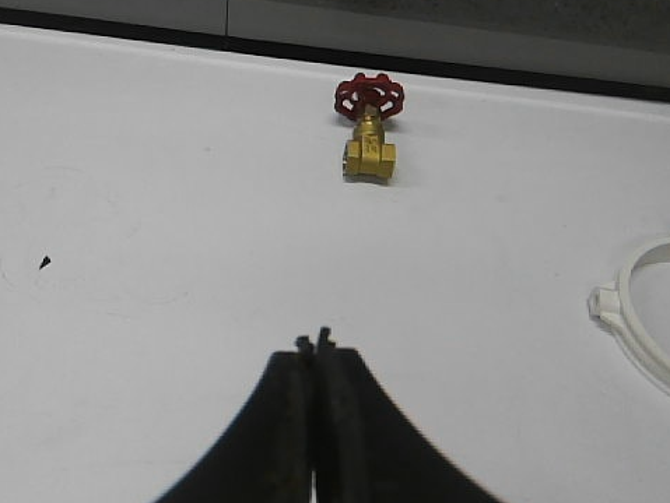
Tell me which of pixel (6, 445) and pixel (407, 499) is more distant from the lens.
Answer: The more distant is pixel (6, 445).
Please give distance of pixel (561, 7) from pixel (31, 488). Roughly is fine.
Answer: My estimate is 47 cm.
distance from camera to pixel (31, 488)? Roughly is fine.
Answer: I'd estimate 33 cm.
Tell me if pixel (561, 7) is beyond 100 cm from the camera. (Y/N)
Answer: N
